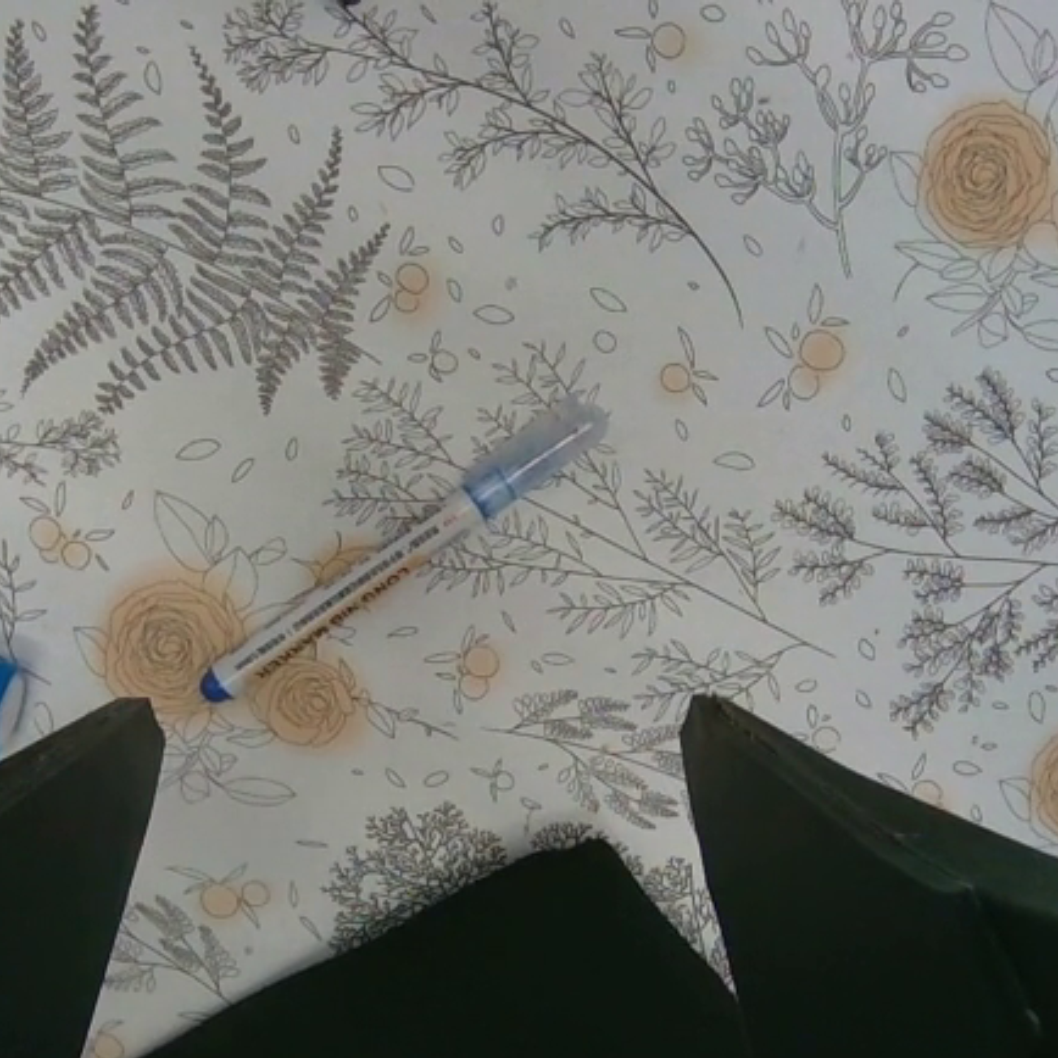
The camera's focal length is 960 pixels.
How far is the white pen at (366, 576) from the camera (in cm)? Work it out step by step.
Real size: about 13.4 cm
Edges: (206, 694), (597, 407)
Size in pixels = sqrt((597 - 206)^2 + (694 - 407)^2) = 485 px
Distance = focal length * real size / size in pixels = 960 * 13.4 / 485 = 26.5 cm
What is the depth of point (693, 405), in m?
0.270
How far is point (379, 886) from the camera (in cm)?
28.8
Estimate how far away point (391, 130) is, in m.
0.258
